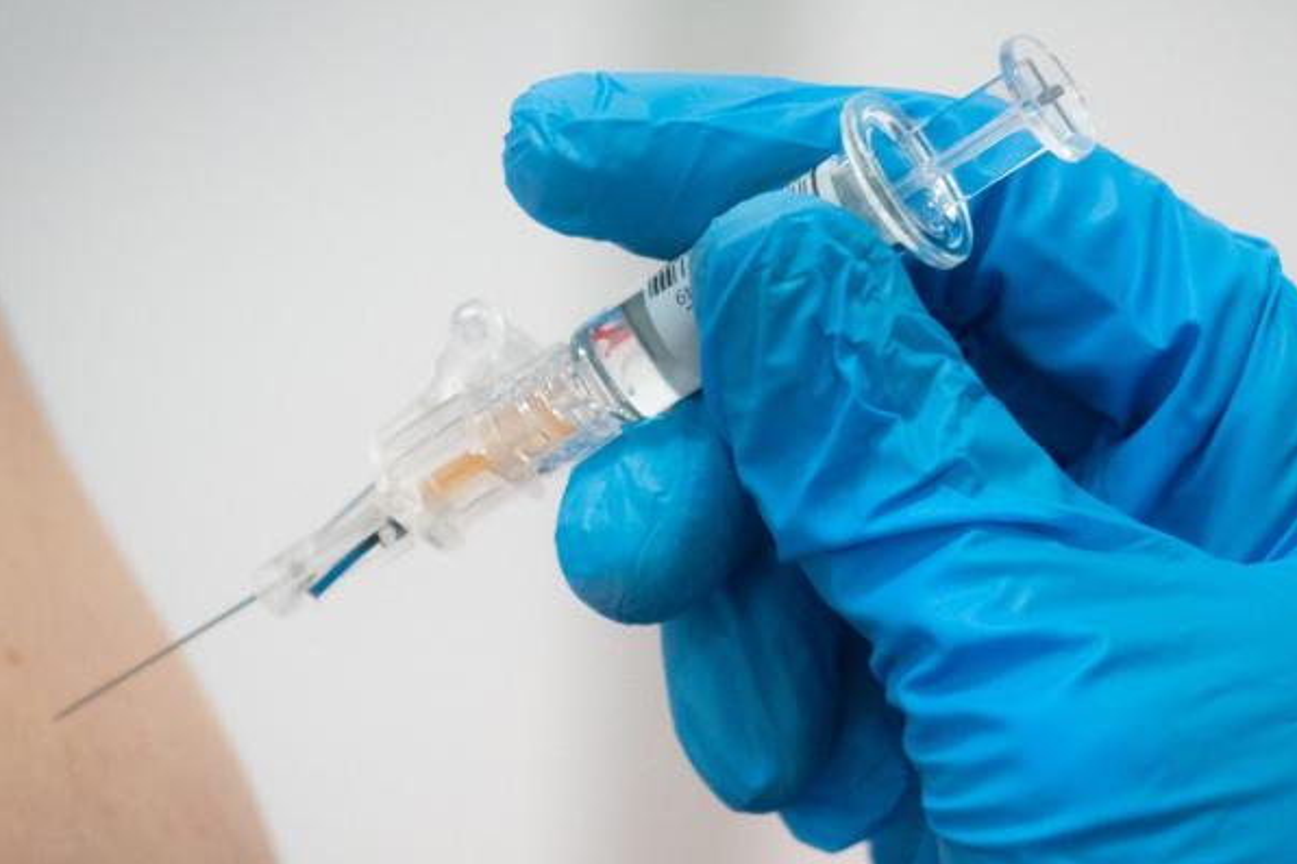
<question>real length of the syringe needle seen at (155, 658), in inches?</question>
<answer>1.0 in.</answer>
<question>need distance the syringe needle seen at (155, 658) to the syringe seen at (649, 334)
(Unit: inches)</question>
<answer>2.5 in.</answer>
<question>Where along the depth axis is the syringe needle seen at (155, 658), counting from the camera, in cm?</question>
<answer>18.8 cm.</answer>
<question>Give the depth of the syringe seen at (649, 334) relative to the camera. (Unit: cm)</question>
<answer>17.8 cm.</answer>
